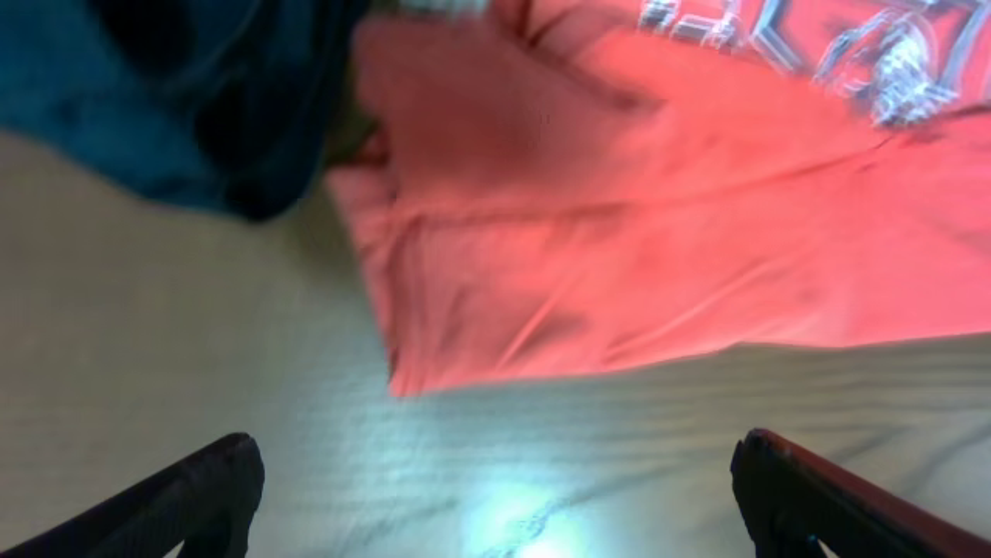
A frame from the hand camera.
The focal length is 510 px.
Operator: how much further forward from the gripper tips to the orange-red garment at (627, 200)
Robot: 0.146 m
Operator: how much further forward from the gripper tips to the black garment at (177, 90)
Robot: 0.069 m
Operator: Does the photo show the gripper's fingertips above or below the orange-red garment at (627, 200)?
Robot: below
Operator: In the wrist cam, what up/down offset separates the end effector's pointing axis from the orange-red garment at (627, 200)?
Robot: up by 0.005 m
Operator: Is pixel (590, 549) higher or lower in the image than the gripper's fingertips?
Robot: lower
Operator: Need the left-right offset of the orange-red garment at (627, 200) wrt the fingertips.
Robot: right by 0.058 m
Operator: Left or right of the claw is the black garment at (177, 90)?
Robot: left
